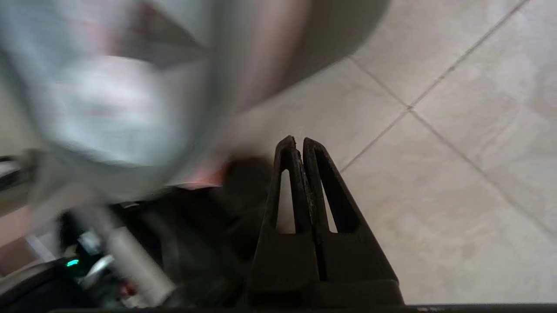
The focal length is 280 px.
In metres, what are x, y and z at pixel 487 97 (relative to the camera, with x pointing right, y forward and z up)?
(0.212, 0.281, 0.061)

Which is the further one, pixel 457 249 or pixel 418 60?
pixel 457 249

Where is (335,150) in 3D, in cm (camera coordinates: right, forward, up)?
(8.2, 40.5, 1.1)

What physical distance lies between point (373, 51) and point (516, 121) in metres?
0.161

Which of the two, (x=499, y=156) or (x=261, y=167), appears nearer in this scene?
(x=499, y=156)

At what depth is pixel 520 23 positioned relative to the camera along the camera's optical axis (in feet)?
0.806

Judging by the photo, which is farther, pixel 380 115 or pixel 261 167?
pixel 261 167

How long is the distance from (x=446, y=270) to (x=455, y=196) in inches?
4.73

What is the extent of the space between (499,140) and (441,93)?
0.076 metres

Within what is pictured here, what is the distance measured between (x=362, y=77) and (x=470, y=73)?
111 mm

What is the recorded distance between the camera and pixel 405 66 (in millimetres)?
311

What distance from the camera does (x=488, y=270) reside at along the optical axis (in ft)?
1.158

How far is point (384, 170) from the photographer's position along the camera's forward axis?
0.376 meters

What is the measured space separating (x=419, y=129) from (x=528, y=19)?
5.28 inches

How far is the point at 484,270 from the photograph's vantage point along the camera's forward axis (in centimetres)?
35.6

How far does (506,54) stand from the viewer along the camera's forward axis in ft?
0.852

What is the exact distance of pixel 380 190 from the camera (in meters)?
0.390

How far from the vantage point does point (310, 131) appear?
41.6 cm

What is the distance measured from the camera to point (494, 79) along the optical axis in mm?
272

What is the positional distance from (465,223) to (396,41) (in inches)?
9.30

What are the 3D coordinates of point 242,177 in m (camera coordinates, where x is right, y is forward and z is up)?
(-0.057, 0.444, -0.030)

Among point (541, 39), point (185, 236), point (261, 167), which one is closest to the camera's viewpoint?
point (541, 39)

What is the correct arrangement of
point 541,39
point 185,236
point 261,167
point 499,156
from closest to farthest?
point 541,39 < point 499,156 < point 185,236 < point 261,167
